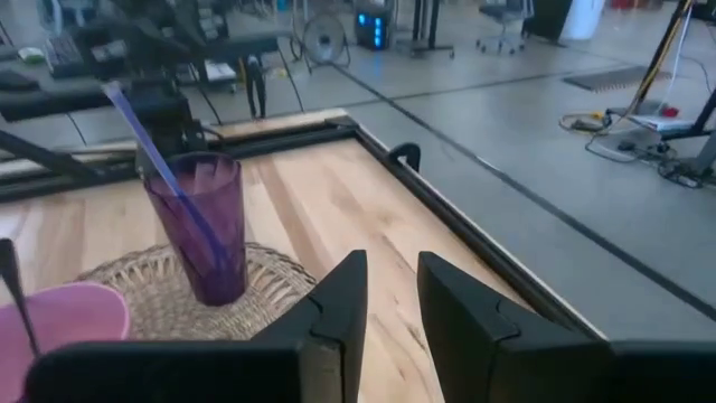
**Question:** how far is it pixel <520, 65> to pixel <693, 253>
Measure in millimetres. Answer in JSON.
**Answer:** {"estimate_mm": 3404}

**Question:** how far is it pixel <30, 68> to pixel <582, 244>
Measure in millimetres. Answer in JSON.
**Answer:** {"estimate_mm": 2243}

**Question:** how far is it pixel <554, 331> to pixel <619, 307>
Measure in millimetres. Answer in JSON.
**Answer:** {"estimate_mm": 1832}

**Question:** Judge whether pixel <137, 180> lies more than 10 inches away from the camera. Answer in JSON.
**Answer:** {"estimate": true}

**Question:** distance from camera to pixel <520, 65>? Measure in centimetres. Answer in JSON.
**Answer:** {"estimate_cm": 451.8}

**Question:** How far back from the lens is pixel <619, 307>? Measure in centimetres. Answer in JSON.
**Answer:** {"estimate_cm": 150.1}

